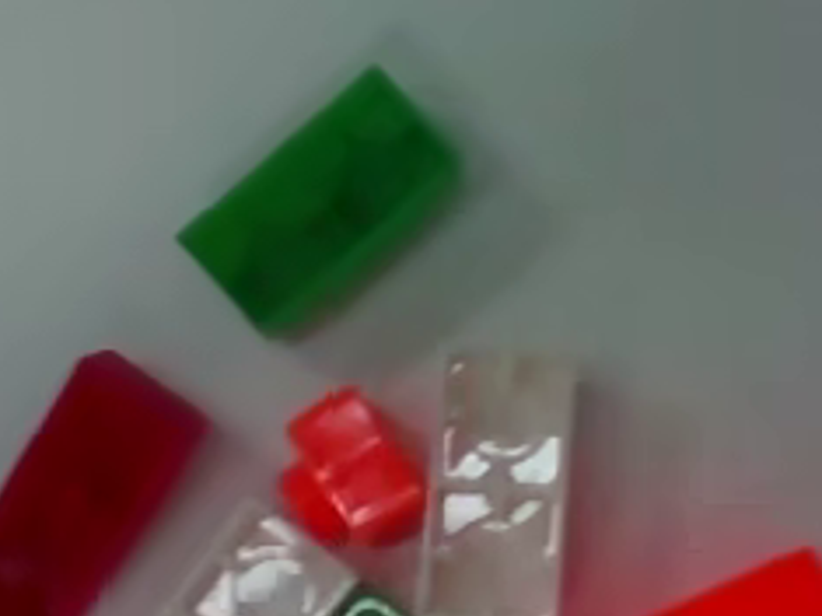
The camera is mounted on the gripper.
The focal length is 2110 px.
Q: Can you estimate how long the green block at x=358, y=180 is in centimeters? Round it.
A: 3 cm.
